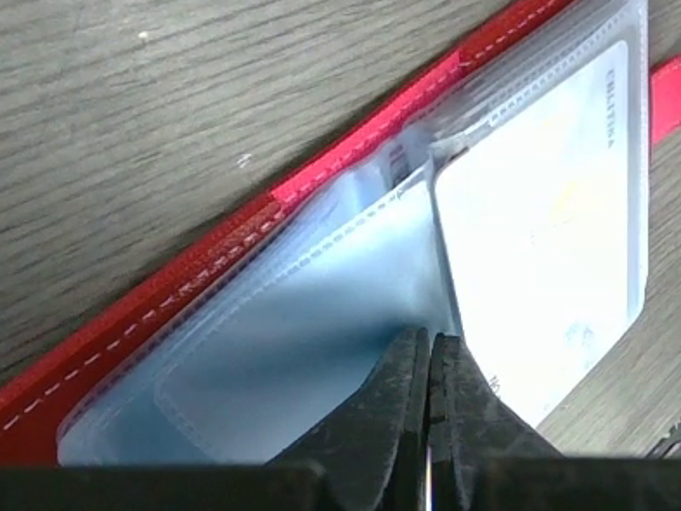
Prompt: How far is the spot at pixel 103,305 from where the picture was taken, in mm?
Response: Roughly 107 millimetres from the viewpoint.

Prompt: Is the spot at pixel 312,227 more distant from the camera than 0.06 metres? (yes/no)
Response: Yes

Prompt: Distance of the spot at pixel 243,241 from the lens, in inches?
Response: That's 5 inches.

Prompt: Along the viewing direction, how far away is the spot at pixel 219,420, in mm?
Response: Depth: 121 millimetres.

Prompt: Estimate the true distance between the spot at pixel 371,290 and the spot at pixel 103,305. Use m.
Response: It's about 0.04 metres.

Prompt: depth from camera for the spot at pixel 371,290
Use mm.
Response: Depth: 130 millimetres.

